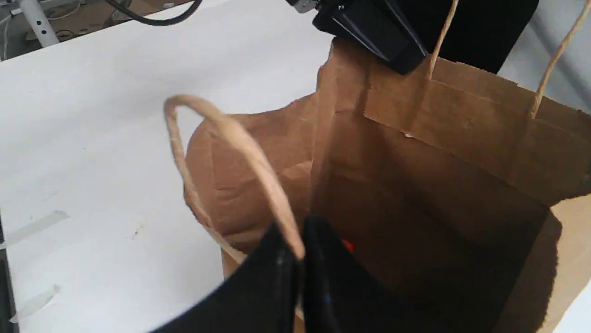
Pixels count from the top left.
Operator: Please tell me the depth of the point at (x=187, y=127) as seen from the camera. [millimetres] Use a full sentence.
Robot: The z-distance from the camera to the point at (x=187, y=127) is 662 millimeters.
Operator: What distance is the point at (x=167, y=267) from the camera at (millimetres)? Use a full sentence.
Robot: Looking through the camera, the point at (x=167, y=267) is about 489 millimeters away.
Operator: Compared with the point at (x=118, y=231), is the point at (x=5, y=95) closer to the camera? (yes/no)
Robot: no
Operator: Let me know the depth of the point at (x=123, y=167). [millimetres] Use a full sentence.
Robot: Measured from the camera, the point at (x=123, y=167) is 608 millimeters away.
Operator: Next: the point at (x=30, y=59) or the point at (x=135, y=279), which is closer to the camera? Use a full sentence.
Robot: Comparing how far the point at (x=30, y=59) and the point at (x=135, y=279) are from the camera, the nearer is the point at (x=135, y=279).
